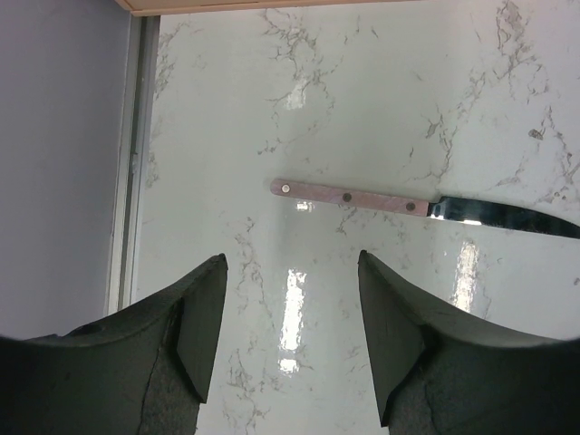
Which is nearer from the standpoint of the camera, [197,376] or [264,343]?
[197,376]

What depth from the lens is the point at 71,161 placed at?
0.919 feet

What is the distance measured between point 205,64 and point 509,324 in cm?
30.3

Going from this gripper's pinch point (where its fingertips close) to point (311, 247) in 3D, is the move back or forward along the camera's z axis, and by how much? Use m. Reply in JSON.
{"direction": "forward", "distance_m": 0.124}

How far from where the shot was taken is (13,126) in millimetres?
226

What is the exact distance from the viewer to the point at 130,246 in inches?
13.41

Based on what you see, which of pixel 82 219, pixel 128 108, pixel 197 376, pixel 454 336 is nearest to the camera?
pixel 454 336

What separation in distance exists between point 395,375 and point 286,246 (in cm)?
18.4

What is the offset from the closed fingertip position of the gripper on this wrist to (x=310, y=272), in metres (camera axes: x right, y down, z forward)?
(0.013, 0.023, 0.125)

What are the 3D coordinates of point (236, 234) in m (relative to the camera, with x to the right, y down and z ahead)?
(-0.046, 0.012, 0.279)

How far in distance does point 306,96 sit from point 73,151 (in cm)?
19.1

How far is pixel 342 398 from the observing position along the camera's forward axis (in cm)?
27.6

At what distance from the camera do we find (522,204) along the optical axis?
0.255m

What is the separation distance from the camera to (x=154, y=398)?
0.074m

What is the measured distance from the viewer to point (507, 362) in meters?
0.046

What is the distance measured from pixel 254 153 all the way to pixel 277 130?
25 millimetres

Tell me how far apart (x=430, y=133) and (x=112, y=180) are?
0.934 feet

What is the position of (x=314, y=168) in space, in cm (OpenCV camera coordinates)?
(1.4, -3.8, 27.0)

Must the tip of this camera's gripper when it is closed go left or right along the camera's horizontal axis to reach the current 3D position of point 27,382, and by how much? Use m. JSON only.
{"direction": "left", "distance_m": 0.032}

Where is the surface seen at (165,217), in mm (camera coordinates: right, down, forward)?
(-104, -1, 285)

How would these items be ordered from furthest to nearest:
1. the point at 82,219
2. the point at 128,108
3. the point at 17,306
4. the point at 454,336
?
the point at 128,108, the point at 82,219, the point at 17,306, the point at 454,336

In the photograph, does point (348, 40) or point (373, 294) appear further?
point (348, 40)

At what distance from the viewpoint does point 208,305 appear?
117 mm

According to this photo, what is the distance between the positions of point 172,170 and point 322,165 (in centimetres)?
11.9

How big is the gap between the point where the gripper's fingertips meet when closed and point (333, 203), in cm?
12.7

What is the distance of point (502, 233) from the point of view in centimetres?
25.7

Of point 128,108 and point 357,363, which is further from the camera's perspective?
point 128,108
